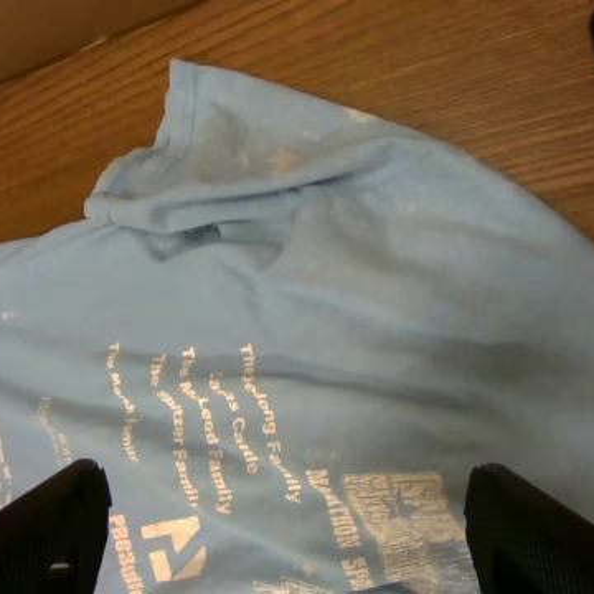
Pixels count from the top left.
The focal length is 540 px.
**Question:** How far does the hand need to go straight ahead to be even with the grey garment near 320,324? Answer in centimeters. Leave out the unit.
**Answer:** 20.1

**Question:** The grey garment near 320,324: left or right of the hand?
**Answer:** right

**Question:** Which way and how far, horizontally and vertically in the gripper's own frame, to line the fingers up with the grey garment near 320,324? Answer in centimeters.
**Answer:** right by 1.9 and down by 7.2

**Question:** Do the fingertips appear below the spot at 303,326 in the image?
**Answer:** yes

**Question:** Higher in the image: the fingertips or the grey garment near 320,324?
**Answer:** the grey garment near 320,324

